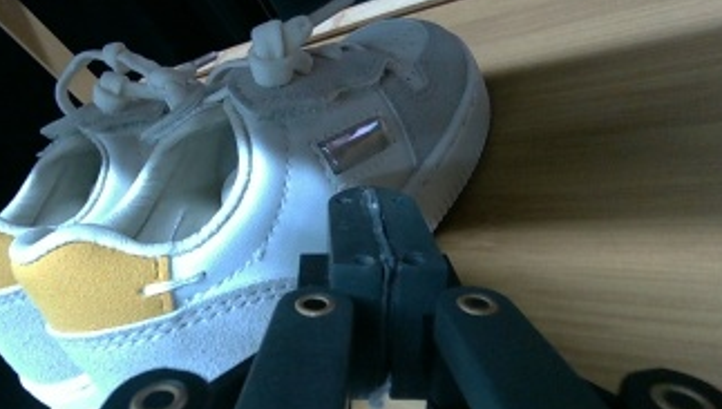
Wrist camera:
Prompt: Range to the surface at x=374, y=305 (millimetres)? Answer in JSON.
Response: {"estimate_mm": 77}

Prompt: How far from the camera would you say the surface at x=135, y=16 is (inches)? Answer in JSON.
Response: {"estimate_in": 49.5}

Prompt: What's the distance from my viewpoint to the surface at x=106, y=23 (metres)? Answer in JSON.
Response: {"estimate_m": 1.195}

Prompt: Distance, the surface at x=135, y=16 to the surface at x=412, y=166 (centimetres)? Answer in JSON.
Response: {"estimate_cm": 139.2}

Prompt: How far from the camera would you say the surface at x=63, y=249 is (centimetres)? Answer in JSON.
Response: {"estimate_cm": 11.1}

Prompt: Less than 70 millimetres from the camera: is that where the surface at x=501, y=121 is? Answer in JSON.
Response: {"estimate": false}

